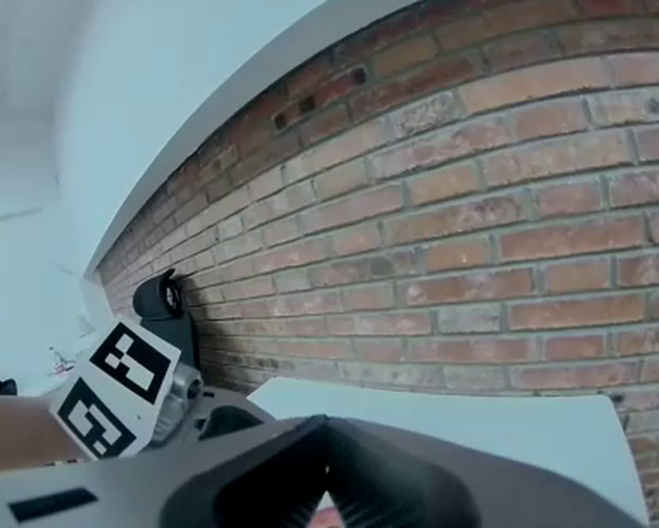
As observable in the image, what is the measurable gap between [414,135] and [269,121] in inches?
12.51

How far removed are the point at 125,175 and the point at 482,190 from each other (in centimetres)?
94.3

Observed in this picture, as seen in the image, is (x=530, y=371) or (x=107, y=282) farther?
(x=107, y=282)

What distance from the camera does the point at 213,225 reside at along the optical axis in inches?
28.27

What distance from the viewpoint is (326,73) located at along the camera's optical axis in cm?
44.3

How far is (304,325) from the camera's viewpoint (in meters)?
0.606

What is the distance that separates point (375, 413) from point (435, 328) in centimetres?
20.7

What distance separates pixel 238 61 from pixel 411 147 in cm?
31.8

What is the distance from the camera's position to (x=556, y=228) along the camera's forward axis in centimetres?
30.4

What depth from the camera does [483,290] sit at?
38.0 cm

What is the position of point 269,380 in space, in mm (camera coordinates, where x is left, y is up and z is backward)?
(176, -335, -702)

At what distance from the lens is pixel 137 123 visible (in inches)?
23.33

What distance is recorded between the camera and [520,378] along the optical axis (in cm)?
36.1

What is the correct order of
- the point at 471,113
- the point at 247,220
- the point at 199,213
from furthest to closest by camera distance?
the point at 199,213, the point at 247,220, the point at 471,113

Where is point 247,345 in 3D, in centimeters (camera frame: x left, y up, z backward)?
(25.3, -24.7, -75.5)

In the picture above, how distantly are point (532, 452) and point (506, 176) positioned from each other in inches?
15.74

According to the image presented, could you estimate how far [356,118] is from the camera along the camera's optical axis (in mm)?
437

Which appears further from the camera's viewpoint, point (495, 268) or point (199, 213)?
point (199, 213)

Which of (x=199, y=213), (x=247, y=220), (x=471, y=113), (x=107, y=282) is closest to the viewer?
(x=471, y=113)

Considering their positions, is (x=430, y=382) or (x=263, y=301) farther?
(x=263, y=301)

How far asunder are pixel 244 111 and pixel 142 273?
970 millimetres

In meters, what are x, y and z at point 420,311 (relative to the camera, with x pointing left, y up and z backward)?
(-0.163, -0.084, -0.447)

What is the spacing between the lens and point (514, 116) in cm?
30.5
